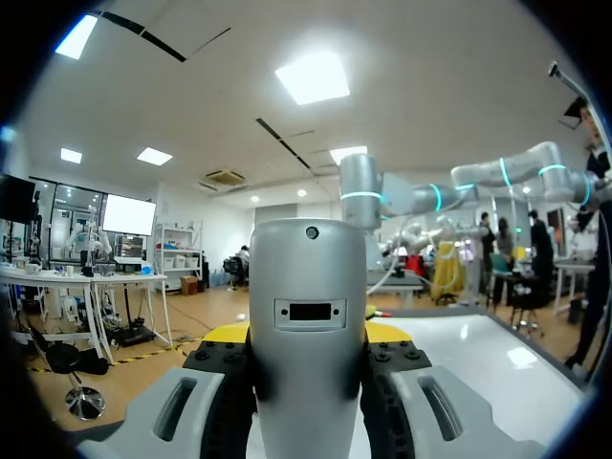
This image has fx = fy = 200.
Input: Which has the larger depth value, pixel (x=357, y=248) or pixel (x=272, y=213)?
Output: pixel (x=272, y=213)
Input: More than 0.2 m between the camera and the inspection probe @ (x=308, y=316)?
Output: no
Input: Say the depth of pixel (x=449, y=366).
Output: 0.27 m
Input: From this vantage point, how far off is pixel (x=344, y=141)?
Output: 2.78 m
